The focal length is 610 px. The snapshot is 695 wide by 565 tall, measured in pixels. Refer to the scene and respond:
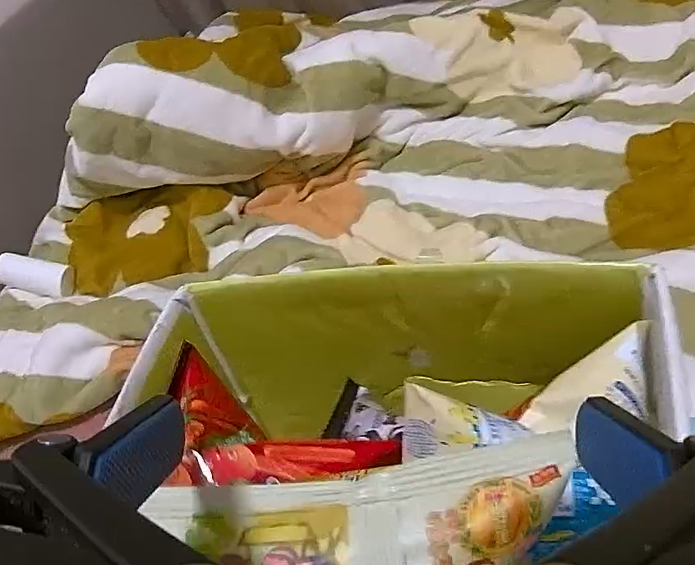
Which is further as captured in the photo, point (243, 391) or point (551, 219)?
point (551, 219)

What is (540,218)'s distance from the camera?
0.685 m

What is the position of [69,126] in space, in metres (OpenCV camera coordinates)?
(-0.400, -0.220, 0.793)

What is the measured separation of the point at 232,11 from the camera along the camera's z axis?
1307 millimetres

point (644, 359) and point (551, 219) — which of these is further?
point (551, 219)

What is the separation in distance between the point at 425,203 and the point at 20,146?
778mm

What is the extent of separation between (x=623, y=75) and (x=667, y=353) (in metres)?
0.720

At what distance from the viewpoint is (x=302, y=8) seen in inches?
54.33

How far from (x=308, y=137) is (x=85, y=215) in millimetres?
378

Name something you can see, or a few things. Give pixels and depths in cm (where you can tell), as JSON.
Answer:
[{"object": "green-lined white cardboard box", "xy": [533, 320], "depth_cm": 27.2}, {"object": "pale green snack packet", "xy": [369, 517]}, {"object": "floral quilt", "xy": [533, 139], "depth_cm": 77.1}]

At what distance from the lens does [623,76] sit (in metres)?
0.782

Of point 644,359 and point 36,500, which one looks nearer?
point 36,500

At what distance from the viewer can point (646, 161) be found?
0.666 m

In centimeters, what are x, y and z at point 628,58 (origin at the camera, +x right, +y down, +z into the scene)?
(41.4, -33.0, 79.6)

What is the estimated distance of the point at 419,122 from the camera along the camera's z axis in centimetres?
88.6

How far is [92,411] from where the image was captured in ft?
2.245

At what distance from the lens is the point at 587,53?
0.810 metres

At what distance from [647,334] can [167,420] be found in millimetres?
187
